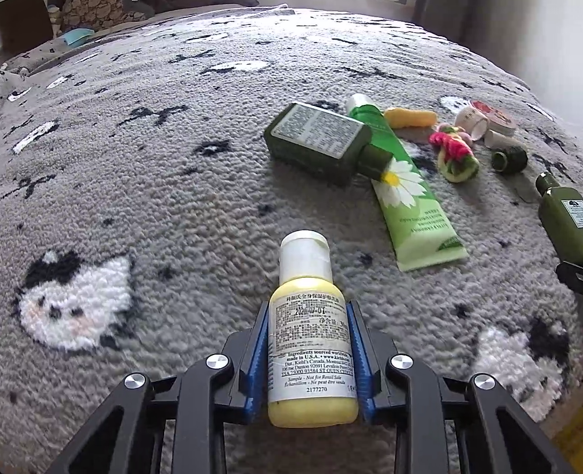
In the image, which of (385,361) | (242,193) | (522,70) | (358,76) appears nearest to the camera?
(385,361)

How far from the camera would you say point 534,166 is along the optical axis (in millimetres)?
221

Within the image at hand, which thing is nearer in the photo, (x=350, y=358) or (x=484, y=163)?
(x=350, y=358)

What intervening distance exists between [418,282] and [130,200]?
0.596 feet

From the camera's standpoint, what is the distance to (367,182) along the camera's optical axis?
7.00 inches

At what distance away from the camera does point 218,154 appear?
19.0 cm

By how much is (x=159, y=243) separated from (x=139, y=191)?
0.052 m

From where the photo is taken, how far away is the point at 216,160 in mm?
185

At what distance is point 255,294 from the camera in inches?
4.94

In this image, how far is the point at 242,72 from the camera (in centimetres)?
30.9

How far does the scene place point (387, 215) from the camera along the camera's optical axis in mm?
157

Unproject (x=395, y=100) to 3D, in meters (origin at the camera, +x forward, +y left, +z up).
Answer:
(0.276, -0.117, 0.158)

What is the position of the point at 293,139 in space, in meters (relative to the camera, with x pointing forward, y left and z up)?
(0.166, 0.000, 0.060)

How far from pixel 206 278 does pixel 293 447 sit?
86 millimetres

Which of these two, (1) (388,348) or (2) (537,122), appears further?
(2) (537,122)

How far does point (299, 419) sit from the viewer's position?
0.071 meters

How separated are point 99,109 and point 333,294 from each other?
36.5 centimetres

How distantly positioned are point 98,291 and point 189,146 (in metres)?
0.128

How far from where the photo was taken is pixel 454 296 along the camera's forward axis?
0.125 meters

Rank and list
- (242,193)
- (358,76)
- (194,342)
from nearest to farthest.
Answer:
(194,342) < (242,193) < (358,76)

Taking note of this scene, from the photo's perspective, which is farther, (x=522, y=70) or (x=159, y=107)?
(x=522, y=70)

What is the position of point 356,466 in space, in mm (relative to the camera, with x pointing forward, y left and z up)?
(80, -24, -91)

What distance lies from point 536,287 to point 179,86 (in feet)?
1.324
